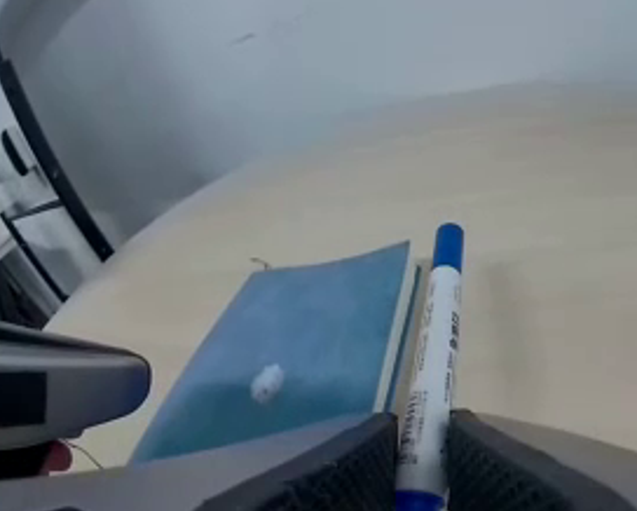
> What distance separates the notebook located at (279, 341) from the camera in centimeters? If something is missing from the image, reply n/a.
22.9 cm.
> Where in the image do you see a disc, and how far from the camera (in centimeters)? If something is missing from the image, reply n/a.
n/a
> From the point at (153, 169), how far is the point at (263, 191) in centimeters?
88.2 cm.
